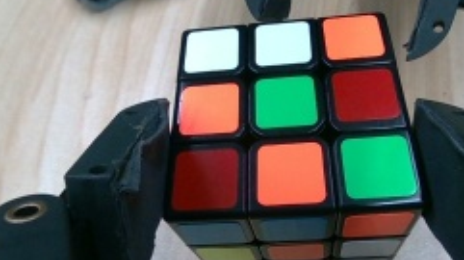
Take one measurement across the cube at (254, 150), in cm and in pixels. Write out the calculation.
True span ~ 5.0 cm
Endpoints: (170, 157), (411, 139)
Apparent span = sqrt((411 - 170)**2 + (157 - 139)**2) = 242 px
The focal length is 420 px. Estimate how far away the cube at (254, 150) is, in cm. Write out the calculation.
Distance = focal length * true span / apparent span = 420 * 5.0 / 242 = 8.7 cm
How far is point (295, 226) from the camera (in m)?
0.085
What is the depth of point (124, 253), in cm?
7.2
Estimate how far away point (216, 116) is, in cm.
9.2
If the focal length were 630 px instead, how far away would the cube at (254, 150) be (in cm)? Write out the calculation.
Distance = focal length * true span / apparent span = 630 * 5.0 / 242 = 13.0 cm
